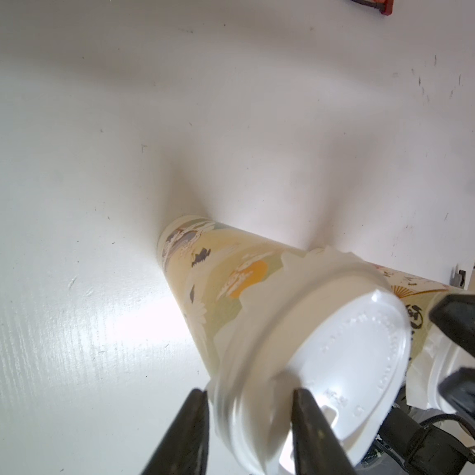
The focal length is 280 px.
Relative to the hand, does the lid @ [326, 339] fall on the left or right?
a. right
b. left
a.
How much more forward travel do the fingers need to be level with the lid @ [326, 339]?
0.010 m
